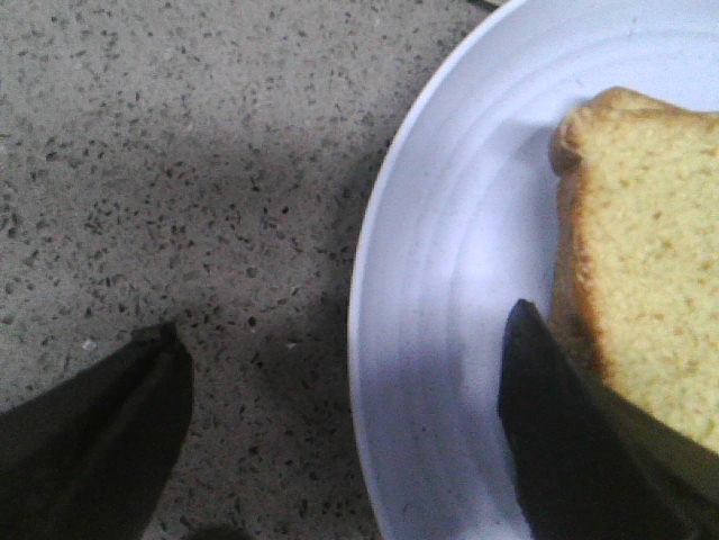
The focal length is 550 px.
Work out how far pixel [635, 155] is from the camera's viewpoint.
I'd say 13.4cm.
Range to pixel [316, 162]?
Roughly 16.0cm.
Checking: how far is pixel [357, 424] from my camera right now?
Maybe 12.7cm.
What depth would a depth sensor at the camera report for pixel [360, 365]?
Pixel [360, 365] sits about 12.8cm away.
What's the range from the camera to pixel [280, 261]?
The camera is 15.3cm from pixel [280, 261].
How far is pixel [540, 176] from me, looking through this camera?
Somewhere near 16.3cm.
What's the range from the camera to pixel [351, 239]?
Somewhere near 15.8cm.
